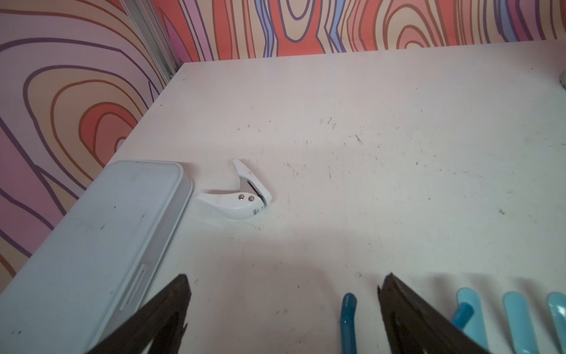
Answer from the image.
### Report the depth value at point <106, 285>. Measure in m.
0.134 metres.

### How far away does point <98, 149> sit from the point where this was shot? Measure in m.
0.289 metres.

### I'm checking: point <367, 329> further than 0.27 metres from the camera?
No.

### depth from camera for point <300, 284>
Measure in m.
0.148 metres.

### Which of these is closer to the viewer: point <320, 216> or point <419, 134>?
Point <320, 216>.

### distance camera point <490, 204>
Measure in m.
0.169 metres.

